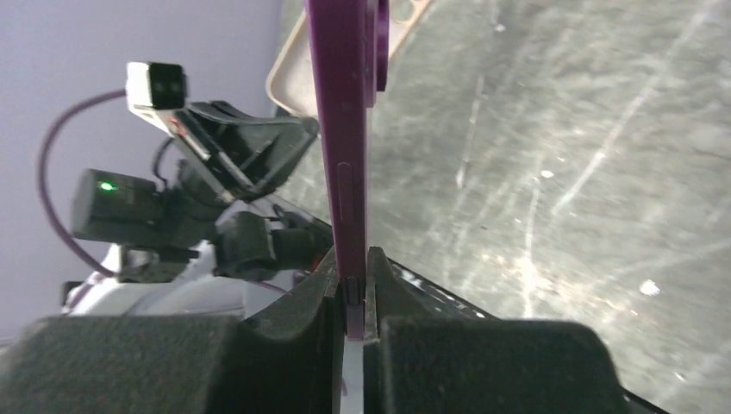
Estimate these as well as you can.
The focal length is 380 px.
Q1. The point at x=158, y=244 is how far from the point at x=215, y=189? [centimetres]
A1. 11.0

Q2. Tell me how far it is between the point at x=527, y=178 and the point at x=474, y=46. [centimetres]
A2. 14.1

Q3. please estimate depth for the point at x=158, y=244
[centimetres]
A3. 37.6

Q4. Find the depth of the point at x=215, y=189. [centimetres]
A4. 32.4

Q5. How far away does the point at x=695, y=184 sit from the point where this was shot? [centimetres]
A5. 22.7

Q6. What's the z-distance of the point at x=257, y=89 from the camera? [centimetres]
A6. 75.9

Q7. how far between the point at x=257, y=89 and the point at x=52, y=250
[centimetres]
A7. 45.9

Q8. How far does the camera sit from the point at x=52, y=250? [centimetres]
A8. 62.8

